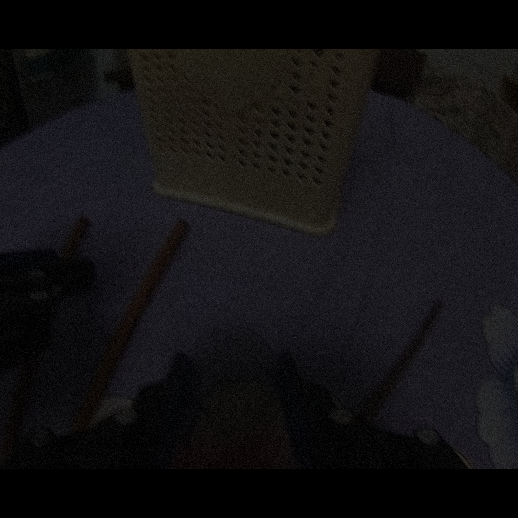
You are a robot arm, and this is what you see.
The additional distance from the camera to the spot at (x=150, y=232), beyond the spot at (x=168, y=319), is 4 cm.
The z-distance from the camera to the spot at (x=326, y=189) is 16 cm.
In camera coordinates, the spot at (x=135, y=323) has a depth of 13 cm.
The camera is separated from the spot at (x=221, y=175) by 18 cm.
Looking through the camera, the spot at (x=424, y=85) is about 58 cm away.
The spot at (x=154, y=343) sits 13 cm from the camera.
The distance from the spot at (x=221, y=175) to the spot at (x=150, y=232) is 6 cm.
